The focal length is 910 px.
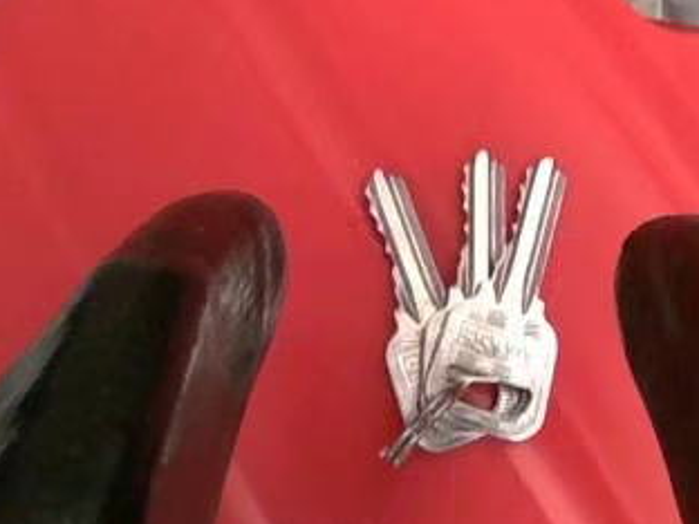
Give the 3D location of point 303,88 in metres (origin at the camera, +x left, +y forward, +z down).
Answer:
(0.009, 0.164, -0.032)

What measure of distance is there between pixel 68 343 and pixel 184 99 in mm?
106

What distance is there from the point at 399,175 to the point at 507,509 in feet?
0.189

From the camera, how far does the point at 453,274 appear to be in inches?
6.02

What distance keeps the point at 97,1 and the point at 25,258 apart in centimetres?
5.2

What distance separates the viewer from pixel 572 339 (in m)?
0.148

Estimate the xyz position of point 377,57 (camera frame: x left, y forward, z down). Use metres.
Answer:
(-0.005, 0.164, -0.038)

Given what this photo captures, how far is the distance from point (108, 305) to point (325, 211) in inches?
3.49

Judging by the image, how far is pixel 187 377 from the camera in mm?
68

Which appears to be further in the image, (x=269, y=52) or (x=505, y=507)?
(x=269, y=52)

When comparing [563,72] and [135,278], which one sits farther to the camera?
[563,72]

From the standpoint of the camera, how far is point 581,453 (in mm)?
144

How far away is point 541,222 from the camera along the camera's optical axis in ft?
0.491

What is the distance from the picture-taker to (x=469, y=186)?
0.154 meters

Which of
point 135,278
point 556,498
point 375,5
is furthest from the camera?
point 375,5

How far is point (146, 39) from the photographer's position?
0.560ft

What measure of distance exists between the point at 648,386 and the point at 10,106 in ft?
0.421

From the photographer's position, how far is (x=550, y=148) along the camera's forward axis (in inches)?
6.13

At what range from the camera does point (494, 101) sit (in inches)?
6.26

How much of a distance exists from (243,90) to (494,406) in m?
0.072

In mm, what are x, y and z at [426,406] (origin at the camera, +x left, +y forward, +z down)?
(-12, 146, 23)

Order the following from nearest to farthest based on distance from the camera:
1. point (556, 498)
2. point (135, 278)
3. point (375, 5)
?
1. point (135, 278)
2. point (556, 498)
3. point (375, 5)

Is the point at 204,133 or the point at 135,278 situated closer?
the point at 135,278
